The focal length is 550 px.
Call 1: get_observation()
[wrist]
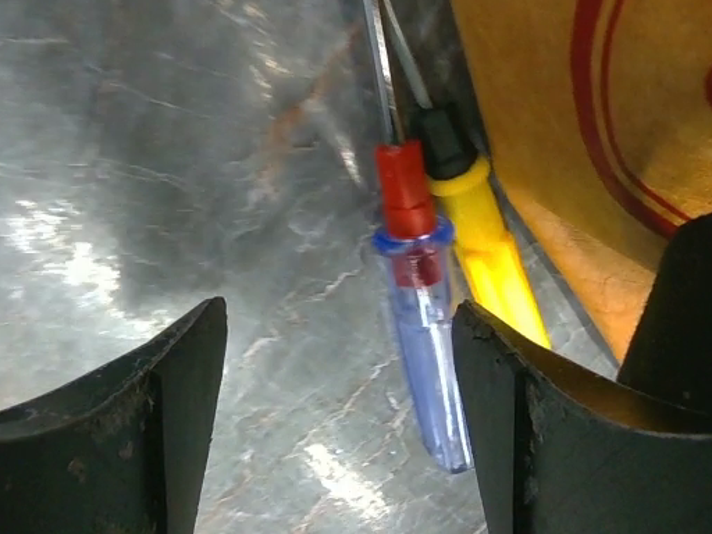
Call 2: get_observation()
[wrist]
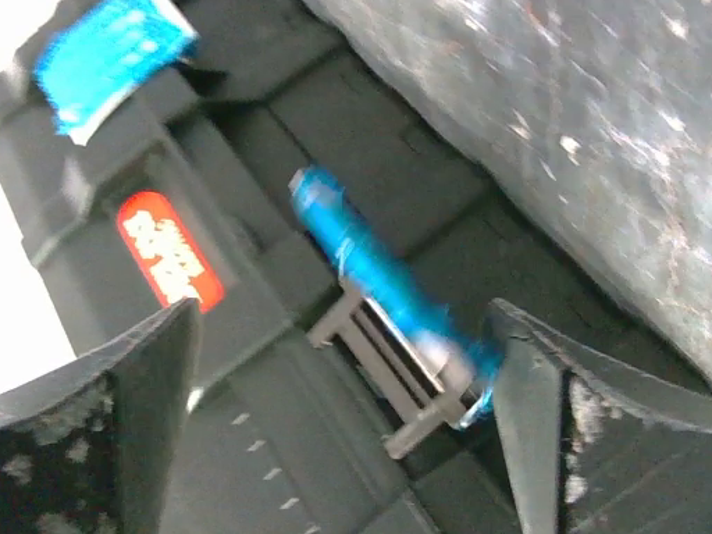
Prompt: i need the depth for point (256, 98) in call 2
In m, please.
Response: Close to 0.265 metres.

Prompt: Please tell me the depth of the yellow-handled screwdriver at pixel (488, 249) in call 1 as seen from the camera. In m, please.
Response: Around 0.163 metres.

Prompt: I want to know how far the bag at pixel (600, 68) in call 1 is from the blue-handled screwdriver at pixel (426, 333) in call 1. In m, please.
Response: About 0.097 metres, straight-line.

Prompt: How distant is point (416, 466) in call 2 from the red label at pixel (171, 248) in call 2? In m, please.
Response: Close to 0.136 metres.

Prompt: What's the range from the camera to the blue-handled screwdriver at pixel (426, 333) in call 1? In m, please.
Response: Depth: 0.168 metres.

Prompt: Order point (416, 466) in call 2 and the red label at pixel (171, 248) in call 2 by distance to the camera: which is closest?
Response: It's point (416, 466) in call 2.

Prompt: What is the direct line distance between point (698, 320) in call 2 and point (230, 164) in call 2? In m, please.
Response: Somewhere around 0.189 metres.

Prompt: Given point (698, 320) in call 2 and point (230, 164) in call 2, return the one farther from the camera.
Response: Probably point (230, 164) in call 2.

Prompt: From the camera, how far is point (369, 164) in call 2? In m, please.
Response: About 0.254 metres.

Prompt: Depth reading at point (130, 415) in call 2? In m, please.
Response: Point (130, 415) in call 2 sits about 0.105 metres away.

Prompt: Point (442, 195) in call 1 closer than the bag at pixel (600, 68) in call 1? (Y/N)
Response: N.

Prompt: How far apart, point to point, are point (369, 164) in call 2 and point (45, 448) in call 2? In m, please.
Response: Roughly 0.199 metres in a straight line.

